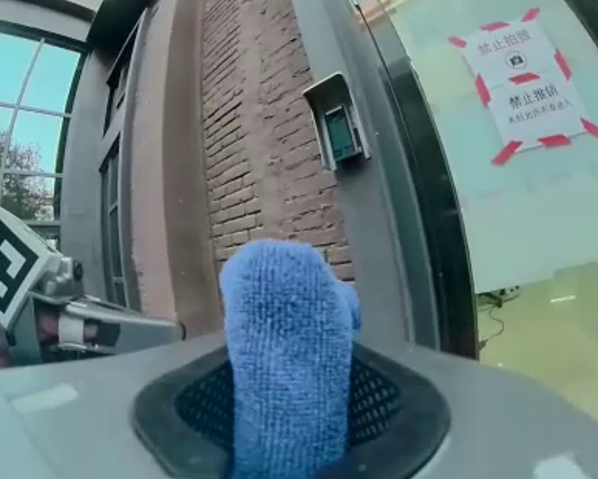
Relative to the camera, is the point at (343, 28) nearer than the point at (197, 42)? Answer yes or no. yes
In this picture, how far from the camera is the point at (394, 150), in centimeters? 68.0 cm or so.
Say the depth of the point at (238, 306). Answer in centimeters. 6.8 cm, roughly.
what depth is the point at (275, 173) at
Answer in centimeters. I'd estimate 93.3 cm.
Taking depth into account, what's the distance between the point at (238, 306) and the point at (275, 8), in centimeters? Estimated: 147.8 cm.
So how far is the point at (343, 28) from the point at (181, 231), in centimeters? Estimated: 118.4 cm.
